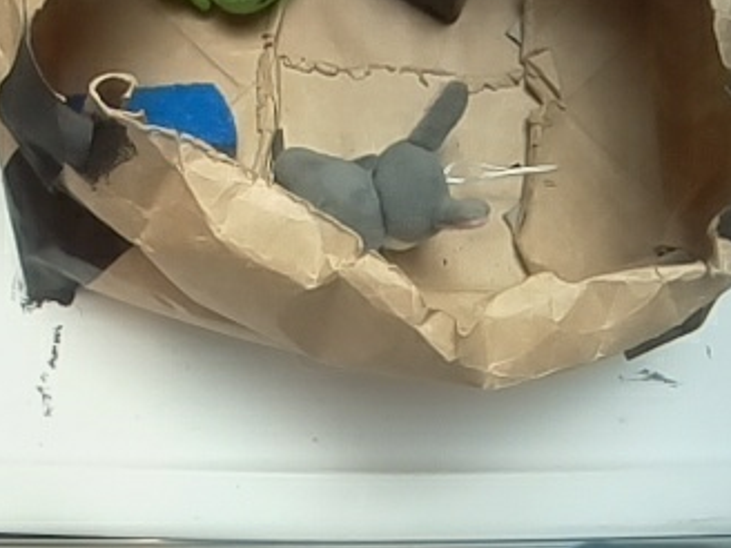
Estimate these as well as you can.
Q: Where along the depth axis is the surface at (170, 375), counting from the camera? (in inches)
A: Roughly 10.9 in from the viewpoint.
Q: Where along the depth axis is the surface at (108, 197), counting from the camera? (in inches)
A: Roughly 7.5 in from the viewpoint.
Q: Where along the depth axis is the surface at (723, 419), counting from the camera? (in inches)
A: Roughly 11.9 in from the viewpoint.
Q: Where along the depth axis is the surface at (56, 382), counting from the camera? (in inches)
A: Roughly 10.6 in from the viewpoint.
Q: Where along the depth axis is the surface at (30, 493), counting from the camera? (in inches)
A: Roughly 10.2 in from the viewpoint.
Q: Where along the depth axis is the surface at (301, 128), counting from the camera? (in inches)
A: Roughly 12.0 in from the viewpoint.
